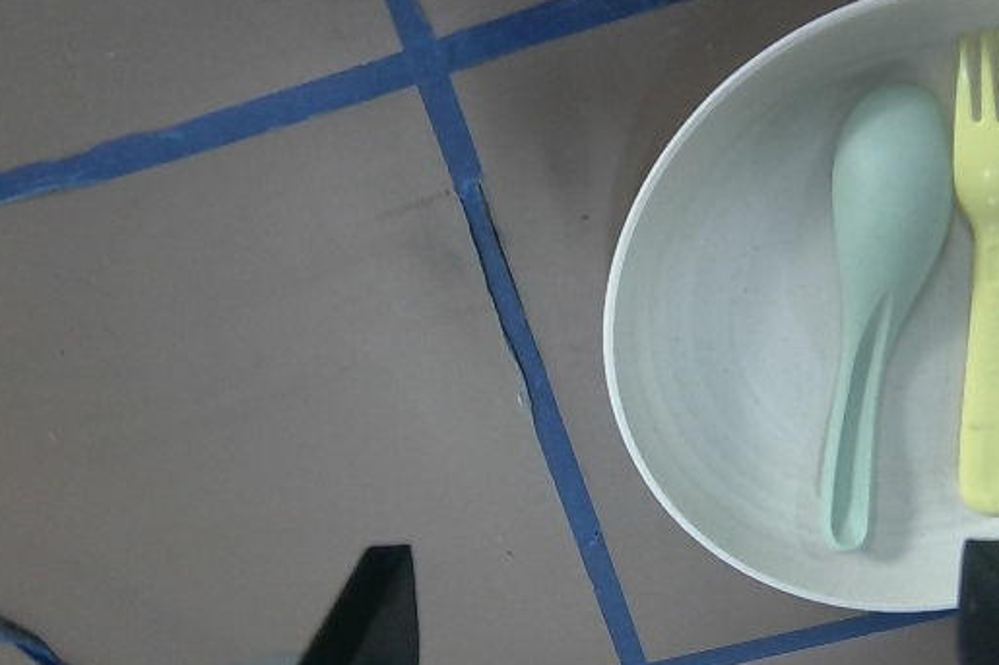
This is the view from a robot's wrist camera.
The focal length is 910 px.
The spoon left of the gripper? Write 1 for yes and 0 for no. 0
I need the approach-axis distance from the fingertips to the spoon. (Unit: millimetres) Around 113 mm
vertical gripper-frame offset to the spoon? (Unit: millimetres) 66 mm up
